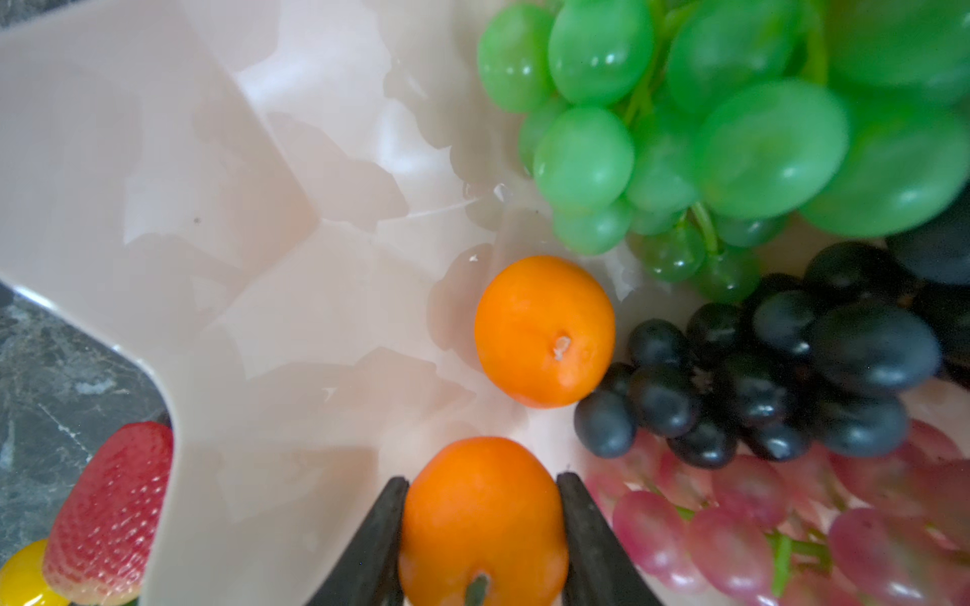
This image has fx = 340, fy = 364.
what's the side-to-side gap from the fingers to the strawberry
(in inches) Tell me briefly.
I'd say 5.0 inches left.
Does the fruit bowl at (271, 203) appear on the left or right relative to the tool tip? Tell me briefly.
Left.
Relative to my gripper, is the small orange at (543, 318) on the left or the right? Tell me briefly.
It's right for the small orange at (543, 318).
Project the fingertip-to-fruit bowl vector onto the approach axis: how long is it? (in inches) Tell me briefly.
Estimated 0.8 inches.
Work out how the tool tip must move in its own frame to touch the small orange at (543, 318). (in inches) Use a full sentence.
The gripper should go 0.7 inches right, 1.6 inches up and 0.8 inches forward.
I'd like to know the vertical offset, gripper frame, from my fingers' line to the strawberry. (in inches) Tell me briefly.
You need 1.1 inches down.
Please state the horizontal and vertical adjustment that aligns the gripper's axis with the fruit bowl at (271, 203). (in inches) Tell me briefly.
Move the gripper 2.0 inches left and 2.8 inches up.
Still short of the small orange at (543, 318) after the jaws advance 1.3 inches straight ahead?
No
